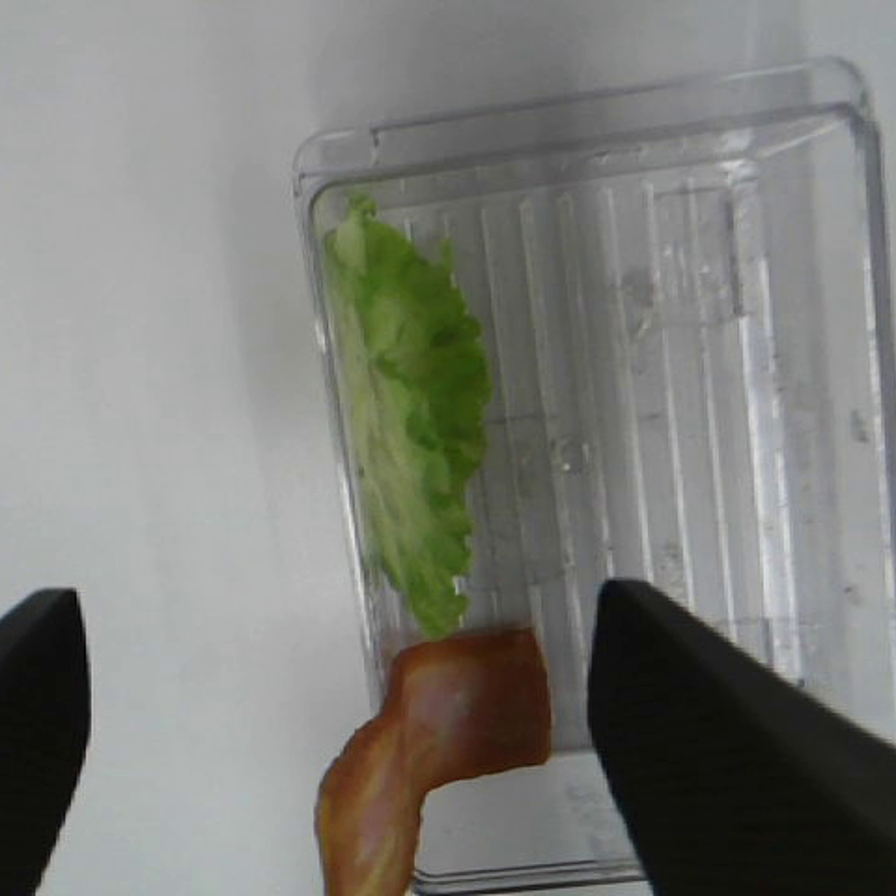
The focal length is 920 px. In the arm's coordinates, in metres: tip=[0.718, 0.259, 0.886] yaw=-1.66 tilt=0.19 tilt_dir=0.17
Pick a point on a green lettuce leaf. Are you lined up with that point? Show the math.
Green lettuce leaf: at (417, 387)
Going straight down, the gripper lands at: (349, 460)
Offset right in the picture: about 0.014 m
Offset up in the picture: about 0.023 m
Picture right, in the arm's axes = (cos(yaw), sin(yaw)) = (cos(-1.66), sin(-1.66)) = (-0.089, -0.996)
Picture up, in the arm's axes = (-sin(yaw), cos(yaw)) = (0.996, -0.089)
Move = offset right * picture right + offset up * picture up = 0.014 * (-0.089, -0.996) + 0.023 * (0.996, -0.089) = (0.022, -0.016) m
New position = tip + move = (0.718, 0.259) + (0.022, -0.016) = (0.740, 0.243) m
Length of the move = sqrt(0.022^2 + (-0.016)^2) = 0.027 m
Lined up (within 0.02 m)? 0.027 >= 0.02, so no
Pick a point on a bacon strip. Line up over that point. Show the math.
Bacon strip: at (465, 710)
Going straight down, the gripper lands at: (349, 460)
Offset right in the picture: about 0.037 m
Offset up in the picture: about -0.084 m
Picture right, in the arm's axes = (cos(yaw), sin(yaw)) = (cos(-1.66), sin(-1.66)) = (-0.089, -0.996)
Picture up, in the arm's axes = (-sin(yaw), cos(yaw)) = (0.996, -0.089)
Move = offset right * picture right + offset up * picture up = 0.037 * (-0.089, -0.996) + (-0.084) * (0.996, -0.089) = (-0.087, -0.029) m
New position = tip + move = (0.718, 0.259) + (-0.087, -0.029) = (0.631, 0.230) m
Length of the move = sqrt((-0.087)^2 + (-0.029)^2) = 0.092 m
Lined up before the move (within 0.02 m)? 0.092 >= 0.02, so no
